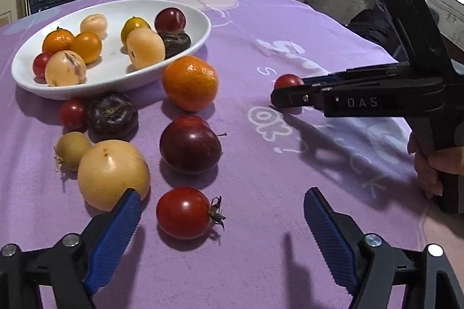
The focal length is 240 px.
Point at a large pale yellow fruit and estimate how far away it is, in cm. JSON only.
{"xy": [113, 174], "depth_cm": 12.1}
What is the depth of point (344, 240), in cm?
7.3
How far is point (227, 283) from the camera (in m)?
0.12
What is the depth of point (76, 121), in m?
0.17
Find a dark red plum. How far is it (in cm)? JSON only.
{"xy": [190, 144], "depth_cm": 14.3}
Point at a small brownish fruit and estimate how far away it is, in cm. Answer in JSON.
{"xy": [73, 149], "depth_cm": 14.3}
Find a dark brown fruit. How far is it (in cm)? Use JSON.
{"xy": [112, 116], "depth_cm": 17.0}
